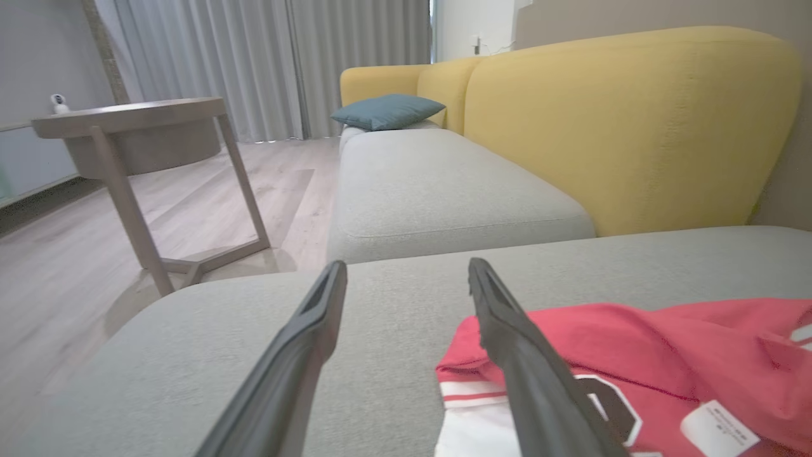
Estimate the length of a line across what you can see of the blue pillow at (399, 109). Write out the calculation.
Physical span ≈ 56.0 cm
Opposite edges: (340, 122), (438, 102)
Span in pixels = sqrt((438 - 340)^2 + (122 - 102)^2) = 100 px
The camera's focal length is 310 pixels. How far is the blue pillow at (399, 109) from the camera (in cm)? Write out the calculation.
Distance = focal length * physical span / span in pixels = 310 * 56.0 / 100 = 173.6 cm
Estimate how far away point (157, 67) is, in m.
3.046
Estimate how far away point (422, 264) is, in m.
0.421
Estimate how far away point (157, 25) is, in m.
2.888
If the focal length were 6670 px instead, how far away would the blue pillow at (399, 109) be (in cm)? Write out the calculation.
Distance = focal length * physical span / span in pixels = 6670 * 56.0 / 100 = 3735.2 cm
